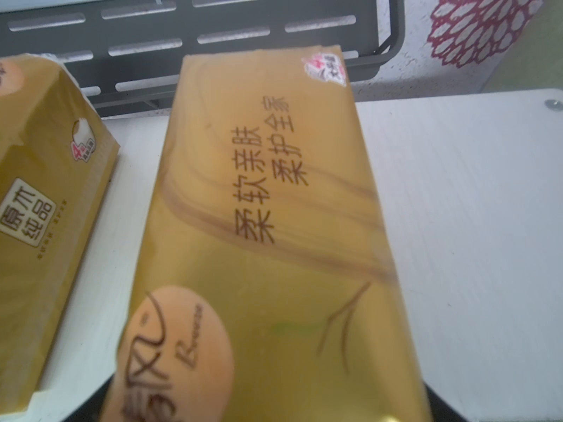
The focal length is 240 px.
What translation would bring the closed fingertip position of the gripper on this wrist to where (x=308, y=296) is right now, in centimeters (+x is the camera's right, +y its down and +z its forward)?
(1.4, -3.0, -3.8)

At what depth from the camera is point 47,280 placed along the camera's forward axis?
112mm

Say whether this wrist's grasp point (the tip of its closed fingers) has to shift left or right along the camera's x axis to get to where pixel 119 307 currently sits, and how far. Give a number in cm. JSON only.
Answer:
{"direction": "left", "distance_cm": 8.6}

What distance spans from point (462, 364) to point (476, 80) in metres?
0.502

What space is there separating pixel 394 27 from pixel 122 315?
11.75 inches

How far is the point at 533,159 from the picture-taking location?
181mm

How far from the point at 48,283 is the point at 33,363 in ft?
0.111

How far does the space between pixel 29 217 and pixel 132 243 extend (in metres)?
0.052

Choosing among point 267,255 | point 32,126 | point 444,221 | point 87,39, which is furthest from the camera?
point 87,39

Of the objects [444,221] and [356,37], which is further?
[356,37]

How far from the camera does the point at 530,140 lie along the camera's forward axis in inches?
7.48

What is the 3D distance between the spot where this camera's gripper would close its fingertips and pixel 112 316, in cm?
9.3

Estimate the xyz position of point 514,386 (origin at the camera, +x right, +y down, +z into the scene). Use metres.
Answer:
(0.105, 0.075, 0.118)

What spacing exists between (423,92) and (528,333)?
42.5 centimetres

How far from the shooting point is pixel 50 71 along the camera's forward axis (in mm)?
120

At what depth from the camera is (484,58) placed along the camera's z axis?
0.411 m

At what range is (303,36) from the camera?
0.244 m

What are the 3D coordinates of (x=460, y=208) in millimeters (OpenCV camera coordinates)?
(114, -2, 162)

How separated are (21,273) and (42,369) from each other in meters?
0.052

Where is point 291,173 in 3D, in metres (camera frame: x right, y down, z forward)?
(0.003, -0.011, 0.075)

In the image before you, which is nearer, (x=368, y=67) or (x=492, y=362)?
(x=492, y=362)

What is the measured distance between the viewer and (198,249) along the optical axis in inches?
2.38

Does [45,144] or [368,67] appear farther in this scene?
[368,67]

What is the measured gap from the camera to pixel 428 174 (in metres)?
0.175

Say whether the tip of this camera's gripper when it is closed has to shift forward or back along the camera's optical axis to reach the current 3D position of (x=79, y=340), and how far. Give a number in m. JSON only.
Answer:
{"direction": "forward", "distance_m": 0.025}

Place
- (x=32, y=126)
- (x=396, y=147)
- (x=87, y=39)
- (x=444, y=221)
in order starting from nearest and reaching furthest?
(x=32, y=126), (x=444, y=221), (x=396, y=147), (x=87, y=39)

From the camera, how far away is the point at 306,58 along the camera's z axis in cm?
11.2
